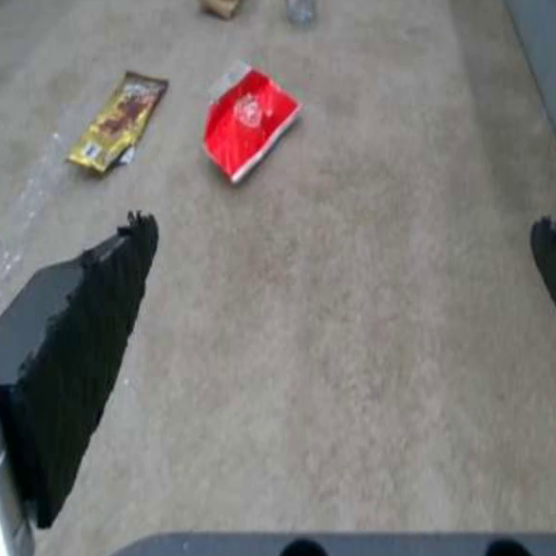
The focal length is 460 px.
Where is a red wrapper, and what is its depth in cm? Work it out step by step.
Position in the image: (253, 112)
Opposite edges: (213, 159), (276, 85)
Size in pixels = √((276 − 213)² + (159 − 85)²) = 97 px
Physical size ≈ 14.2 cm
Depth = focal length × physical size ÷ size in pixels = 460 × 14.2 ÷ 97 = 67.3 cm
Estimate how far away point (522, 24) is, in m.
0.82
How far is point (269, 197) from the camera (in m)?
0.60
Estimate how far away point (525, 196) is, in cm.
59.5
